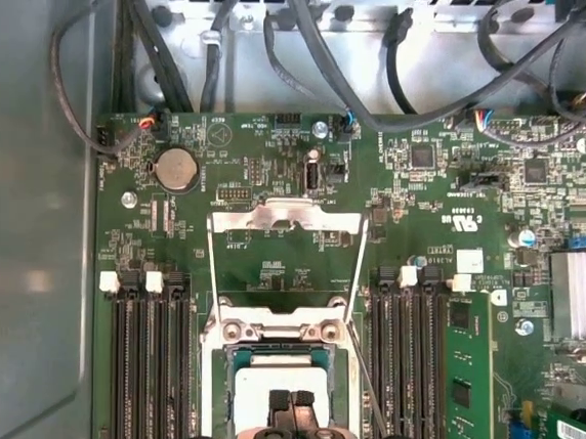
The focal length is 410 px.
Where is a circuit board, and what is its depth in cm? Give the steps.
Position in the image: (468, 212)
Edges: (95, 297), (551, 297)
Size in the image = 551 - 95 = 456 px
Physical size ≈ 22.4 cm
Depth = focal length · physical size / size in the image = 410 · 22.4 / 456 = 20.1 cm
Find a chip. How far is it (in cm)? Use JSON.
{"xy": [422, 159], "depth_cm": 20.4}
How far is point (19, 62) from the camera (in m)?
0.14
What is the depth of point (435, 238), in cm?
20.2
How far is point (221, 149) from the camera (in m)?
0.20
